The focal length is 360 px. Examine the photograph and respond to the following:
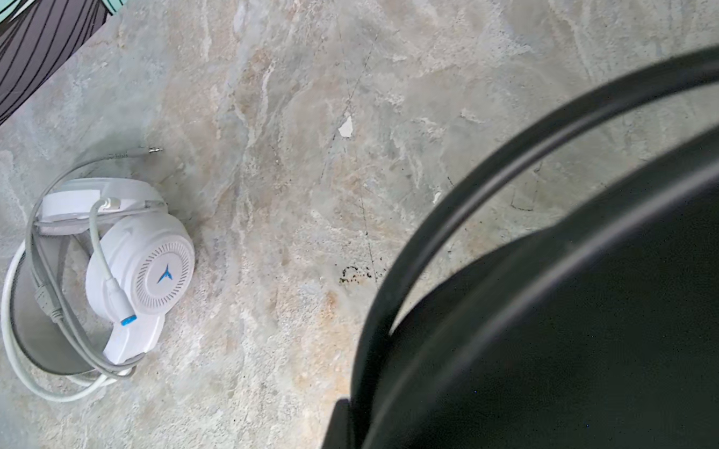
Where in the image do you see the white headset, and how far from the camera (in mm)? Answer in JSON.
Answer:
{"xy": [113, 280], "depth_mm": 292}

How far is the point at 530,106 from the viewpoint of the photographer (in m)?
0.337

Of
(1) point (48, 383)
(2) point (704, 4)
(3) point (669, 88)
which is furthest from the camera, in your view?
(1) point (48, 383)

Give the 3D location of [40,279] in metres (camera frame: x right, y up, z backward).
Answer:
(-0.297, -0.047, -0.338)

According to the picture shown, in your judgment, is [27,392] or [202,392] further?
[27,392]

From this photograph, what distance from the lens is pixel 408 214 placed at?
34.9cm

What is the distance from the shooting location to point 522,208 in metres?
0.330

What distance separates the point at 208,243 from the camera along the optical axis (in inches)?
15.20

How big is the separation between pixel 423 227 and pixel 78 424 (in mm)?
488

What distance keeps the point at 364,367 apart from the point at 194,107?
40.5 cm

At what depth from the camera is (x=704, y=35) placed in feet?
1.032

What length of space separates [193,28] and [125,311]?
305 millimetres

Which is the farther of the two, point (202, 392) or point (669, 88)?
point (202, 392)

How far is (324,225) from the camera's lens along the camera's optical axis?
0.364m

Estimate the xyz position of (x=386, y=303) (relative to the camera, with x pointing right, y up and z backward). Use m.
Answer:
(0.006, -0.016, -0.080)

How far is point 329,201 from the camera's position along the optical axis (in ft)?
1.198

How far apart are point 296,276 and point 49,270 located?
0.768 feet

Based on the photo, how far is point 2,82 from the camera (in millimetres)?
445
